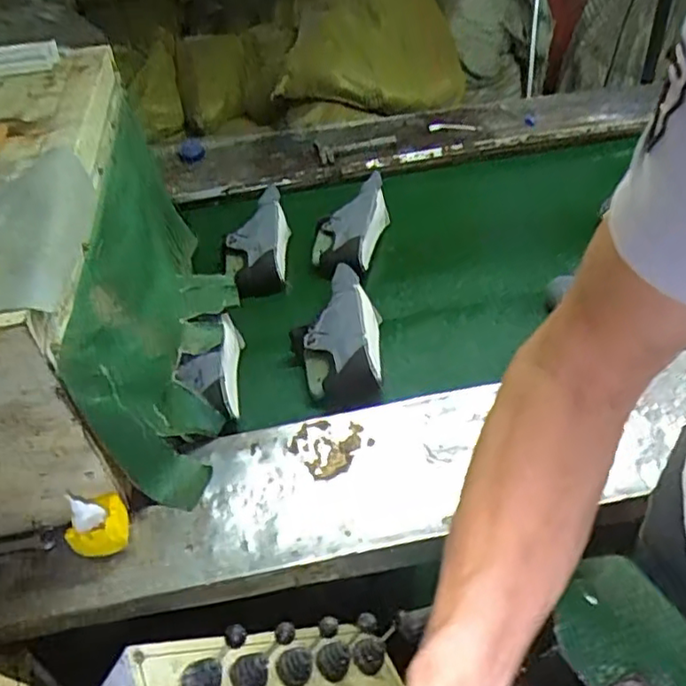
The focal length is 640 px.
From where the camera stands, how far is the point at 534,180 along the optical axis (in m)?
1.484

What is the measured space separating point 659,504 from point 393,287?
2.357ft

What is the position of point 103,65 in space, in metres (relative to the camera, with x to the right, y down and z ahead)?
(-0.495, -0.574, 1.323)

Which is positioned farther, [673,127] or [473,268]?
[473,268]

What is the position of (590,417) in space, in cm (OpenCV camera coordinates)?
(15.2, 4.5, 39.4)

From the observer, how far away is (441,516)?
829 mm

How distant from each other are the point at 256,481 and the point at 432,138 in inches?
39.24

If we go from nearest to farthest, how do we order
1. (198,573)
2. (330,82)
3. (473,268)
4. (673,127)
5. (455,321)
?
1. (673,127)
2. (198,573)
3. (455,321)
4. (473,268)
5. (330,82)

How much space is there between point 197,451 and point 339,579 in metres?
0.277

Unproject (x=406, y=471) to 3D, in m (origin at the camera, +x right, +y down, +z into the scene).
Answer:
(0.088, 0.180, 0.892)

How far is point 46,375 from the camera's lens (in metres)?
0.689

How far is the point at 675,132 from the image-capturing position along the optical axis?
0.298 metres

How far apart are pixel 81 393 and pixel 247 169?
90.5 centimetres

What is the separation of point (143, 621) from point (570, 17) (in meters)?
2.426

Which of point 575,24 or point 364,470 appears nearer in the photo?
point 364,470

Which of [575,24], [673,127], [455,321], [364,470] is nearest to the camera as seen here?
[673,127]

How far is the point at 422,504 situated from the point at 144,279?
0.537 meters

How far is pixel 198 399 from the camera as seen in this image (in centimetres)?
97.9

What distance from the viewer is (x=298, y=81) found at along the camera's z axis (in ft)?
6.210

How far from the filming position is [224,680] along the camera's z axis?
658 millimetres

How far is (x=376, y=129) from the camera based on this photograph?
62.81 inches

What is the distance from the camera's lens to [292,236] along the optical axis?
1329mm

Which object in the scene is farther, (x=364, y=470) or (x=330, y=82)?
(x=330, y=82)
